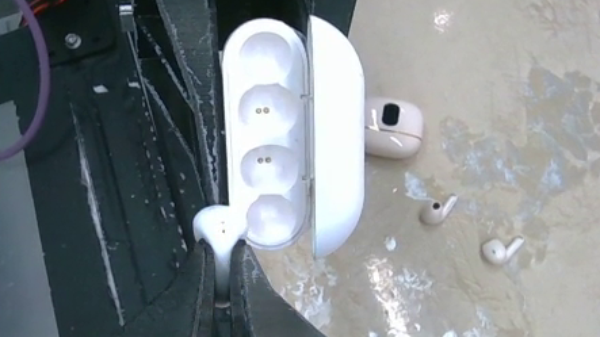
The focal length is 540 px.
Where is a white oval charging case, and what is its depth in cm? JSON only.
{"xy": [294, 92], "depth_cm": 15.0}
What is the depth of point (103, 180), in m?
0.43
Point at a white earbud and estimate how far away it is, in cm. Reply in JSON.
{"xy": [493, 251], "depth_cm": 37.7}
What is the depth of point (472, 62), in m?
0.42
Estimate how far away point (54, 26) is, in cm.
46.3
